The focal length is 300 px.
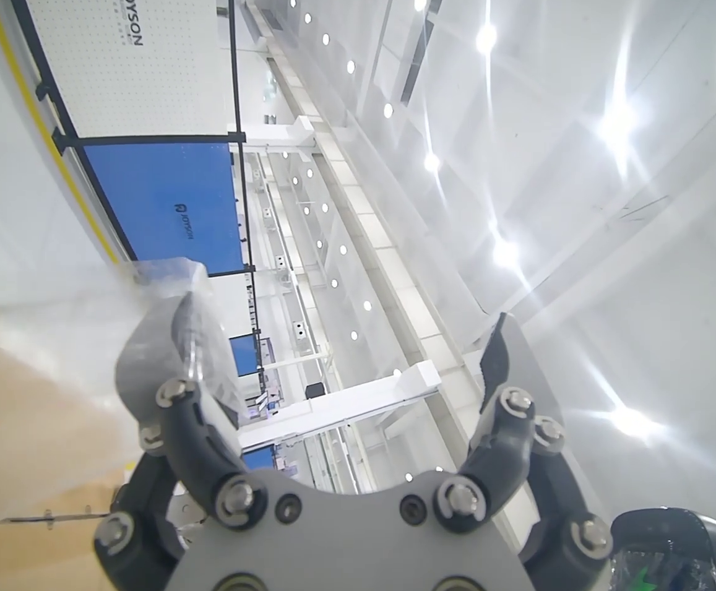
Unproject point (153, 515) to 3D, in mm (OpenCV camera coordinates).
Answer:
(-50, 54, 66)

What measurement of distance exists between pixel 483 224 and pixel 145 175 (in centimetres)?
469.6

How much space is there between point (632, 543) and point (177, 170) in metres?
2.880

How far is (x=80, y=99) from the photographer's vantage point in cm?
165.3

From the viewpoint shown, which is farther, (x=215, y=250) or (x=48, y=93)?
(x=215, y=250)

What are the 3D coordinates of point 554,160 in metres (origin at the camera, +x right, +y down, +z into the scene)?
(2.652, -1.824, 3.968)

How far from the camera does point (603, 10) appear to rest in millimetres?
3026

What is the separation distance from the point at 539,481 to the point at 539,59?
5.397 metres

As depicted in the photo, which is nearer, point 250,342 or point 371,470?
point 250,342

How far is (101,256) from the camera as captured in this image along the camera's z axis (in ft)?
7.327

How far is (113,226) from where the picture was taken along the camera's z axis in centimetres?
235.1

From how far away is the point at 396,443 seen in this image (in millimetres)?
6554

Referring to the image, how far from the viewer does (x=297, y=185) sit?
26.508 feet

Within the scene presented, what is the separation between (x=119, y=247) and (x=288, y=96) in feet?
21.696

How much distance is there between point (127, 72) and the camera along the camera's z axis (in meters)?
1.647

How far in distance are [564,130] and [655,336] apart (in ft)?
9.217

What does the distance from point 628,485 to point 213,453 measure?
5.682 meters

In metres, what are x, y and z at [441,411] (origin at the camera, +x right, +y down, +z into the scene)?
(1.616, 2.251, 5.685)

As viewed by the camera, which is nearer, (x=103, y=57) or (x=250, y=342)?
(x=103, y=57)

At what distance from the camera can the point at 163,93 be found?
5.933 ft

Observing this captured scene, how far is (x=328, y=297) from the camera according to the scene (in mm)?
7573

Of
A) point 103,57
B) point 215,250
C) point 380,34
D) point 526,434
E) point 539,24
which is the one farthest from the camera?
point 380,34

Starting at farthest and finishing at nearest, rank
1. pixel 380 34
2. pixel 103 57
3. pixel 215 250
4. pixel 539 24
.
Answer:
pixel 380 34 → pixel 539 24 → pixel 215 250 → pixel 103 57
